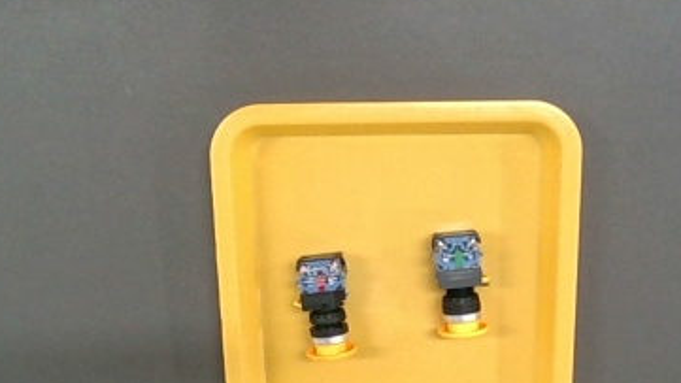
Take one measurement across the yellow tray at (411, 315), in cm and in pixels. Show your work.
Actual span ≈ 26.2 cm
Edges: (223, 315), (574, 315)
Span in the image = 574 - 223 = 351 px
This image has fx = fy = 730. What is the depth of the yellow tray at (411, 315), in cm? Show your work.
Distance = focal length * actual span / span in the image = 730 * 26.2 / 351 = 54.5 cm
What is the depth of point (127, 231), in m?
0.563
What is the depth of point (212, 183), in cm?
52.3
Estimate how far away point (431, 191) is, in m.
0.550
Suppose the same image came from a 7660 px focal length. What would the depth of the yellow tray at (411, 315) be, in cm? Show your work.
Distance = focal length * actual span / span in the image = 7660 * 26.2 / 351 = 571.8 cm
